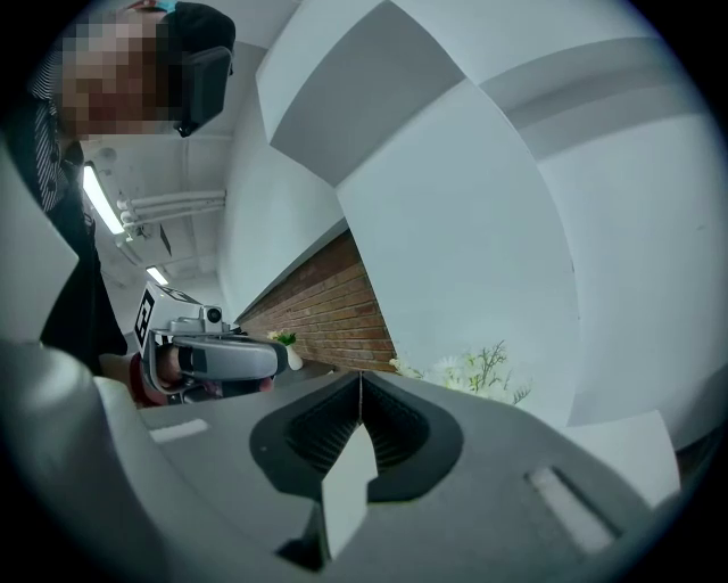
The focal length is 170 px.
Query: Tell me the distance between the surface at (476, 224) and the small white vase at (292, 358). Reply in plain English.
Result: Roughly 1319 mm.
Query: Estimate, in the real 3D scene, the distance from the surface at (243, 246) to the surface at (491, 240). Reply in plain English.
Result: About 1690 mm apart.
Query: Estimate how far from the lens the small white vase at (292, 358) is. Reply in plain English.
Result: Around 1177 mm.
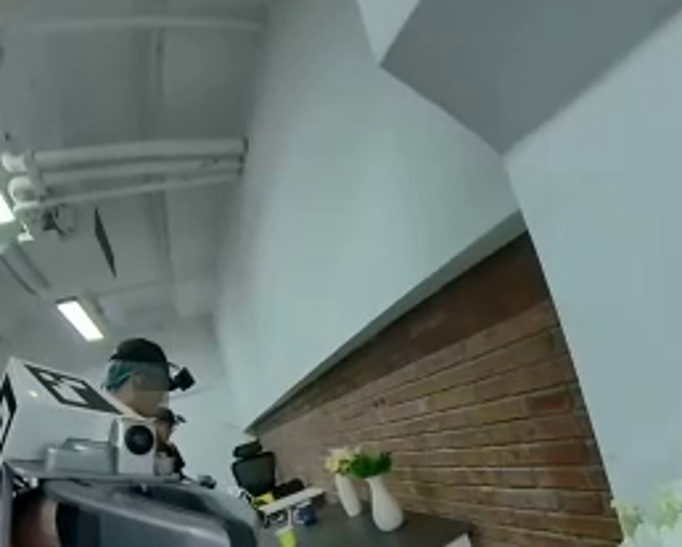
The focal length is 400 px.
Query: Tell me the distance between the surface at (474, 11) and the surface at (474, 490). Reply in plain English.
Result: Roughly 1101 mm.
Query: Estimate, in the real 3D scene, the distance from the surface at (524, 495) to the surface at (617, 471). Reply in plain English.
Result: About 510 mm apart.
Query: Estimate how far from the lens the surface at (474, 11) is. Reply in plain English.
Result: Around 419 mm.
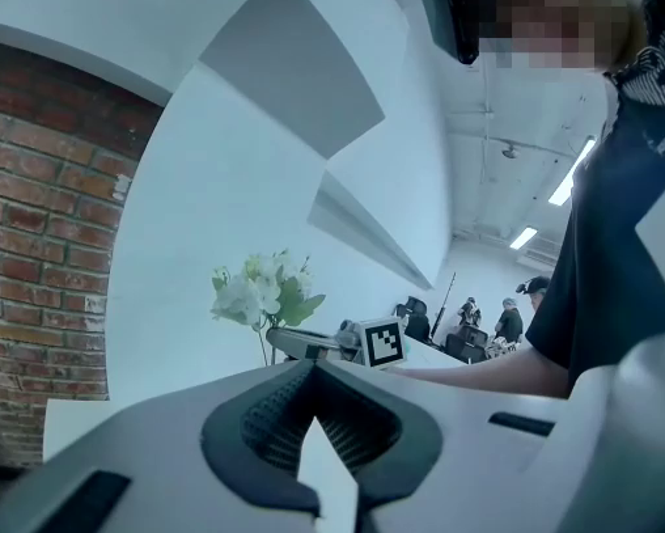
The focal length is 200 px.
Query: Tell me the distance between the surface at (182, 115) and the surface at (462, 300). Reply in plain English.
Result: Roughly 4929 mm.
Query: Estimate, in the real 3D scene, the distance from the surface at (343, 218) to the surface at (166, 216). Reply in plain English.
Result: About 813 mm apart.
Query: Estimate how far from the lens the surface at (166, 216) is. Reply in plain English.
Result: Around 271 mm.
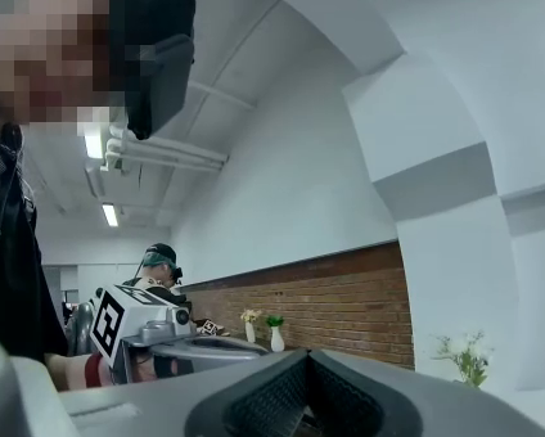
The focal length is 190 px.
Query: Tell me the distance between the surface at (328, 129) and the surface at (279, 152). Reply in plain English.
Result: Roughly 456 mm.
Query: Estimate, in the real 3D scene, the distance from the surface at (300, 265) to the surface at (179, 231). Reply in plain English.
Result: About 3450 mm apart.
Query: Estimate how far from the lens the surface at (284, 181) is. Reply in plain English.
Result: Around 1398 mm.
